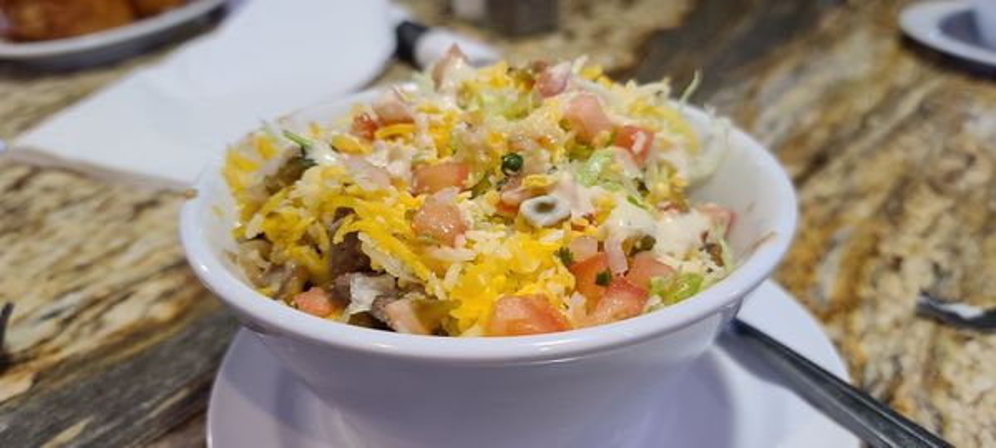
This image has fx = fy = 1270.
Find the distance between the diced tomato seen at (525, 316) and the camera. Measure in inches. 12.9in
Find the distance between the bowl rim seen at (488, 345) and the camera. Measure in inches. 12.2in
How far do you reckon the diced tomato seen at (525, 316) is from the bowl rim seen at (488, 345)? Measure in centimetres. 2.1cm
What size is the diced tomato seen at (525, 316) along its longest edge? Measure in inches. 0.8in
